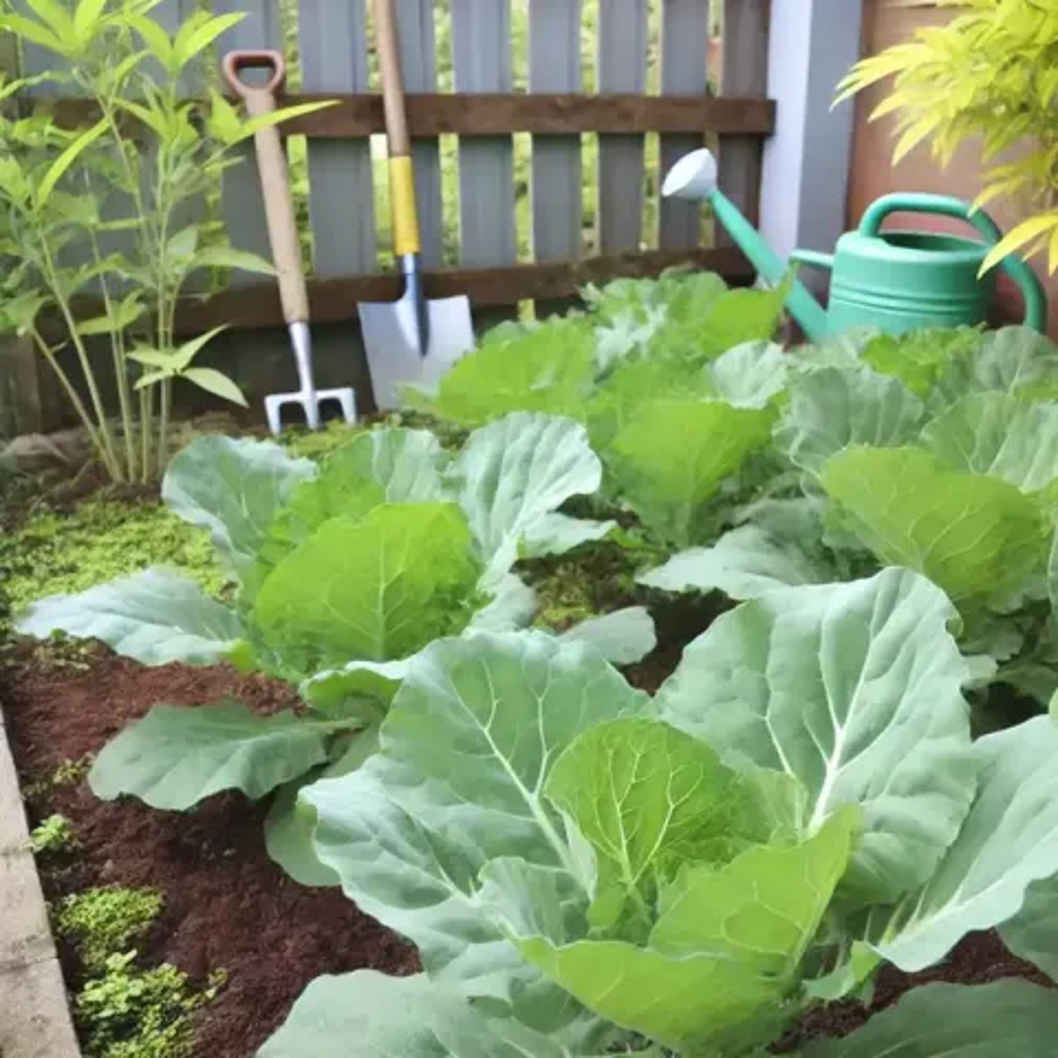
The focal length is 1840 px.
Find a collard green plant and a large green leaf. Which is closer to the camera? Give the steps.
Collard green plant: pixel (331, 594), depth ≈ 185.4 cm
Large green leaf: pixel (691, 942), depth ≈ 144.1 cm
Comparison: 144.1 < 185.4
Closer: large green leaf
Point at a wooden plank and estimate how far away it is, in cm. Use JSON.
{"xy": [510, 113], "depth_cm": 348.9}
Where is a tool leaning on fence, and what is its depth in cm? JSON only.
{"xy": [281, 236], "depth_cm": 314.2}
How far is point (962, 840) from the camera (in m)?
1.496
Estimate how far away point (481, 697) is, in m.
1.580
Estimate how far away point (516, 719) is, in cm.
158.3
